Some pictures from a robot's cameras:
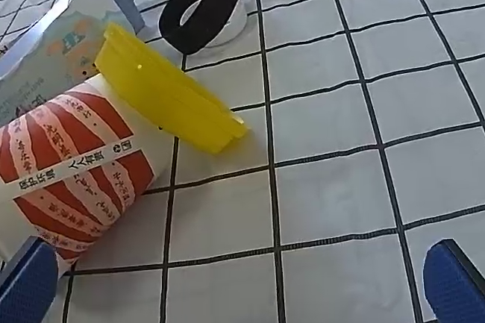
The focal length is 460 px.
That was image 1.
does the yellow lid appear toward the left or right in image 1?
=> Left.
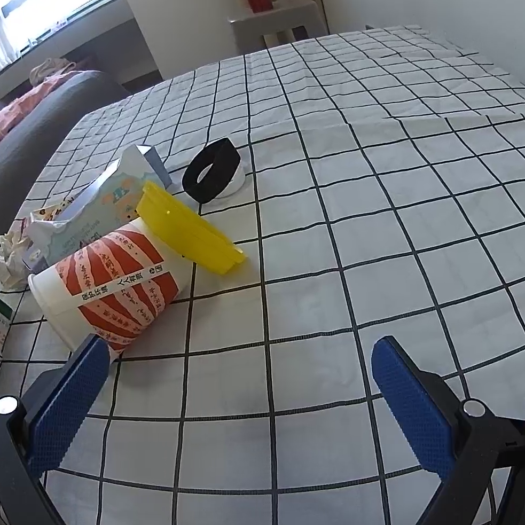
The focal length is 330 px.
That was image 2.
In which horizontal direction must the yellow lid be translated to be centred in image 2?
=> Right.
